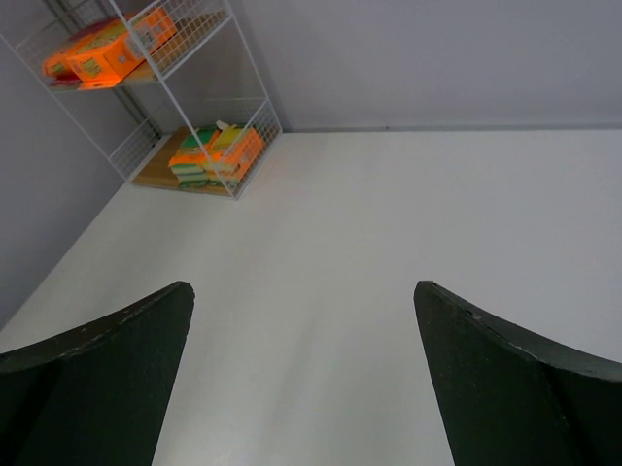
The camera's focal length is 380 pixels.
Who's closer to the camera, point (349, 26) or point (356, 357)?
A. point (356, 357)
B. point (349, 26)
A. point (356, 357)
Farther one, point (89, 285) or point (127, 378)?
A. point (89, 285)
B. point (127, 378)
A. point (89, 285)
Estimate depth: point (238, 286).
A. 0.34 m
B. 0.57 m
B. 0.57 m
What's the z-distance of point (277, 151) from the camera?
A. 1.30 m
B. 0.76 m
C. 2.21 m
D. 3.78 m
B. 0.76 m
Tell me how far into the scene point (266, 319) sits, measured from the camera.
A. 1.07 m
B. 0.52 m
B. 0.52 m
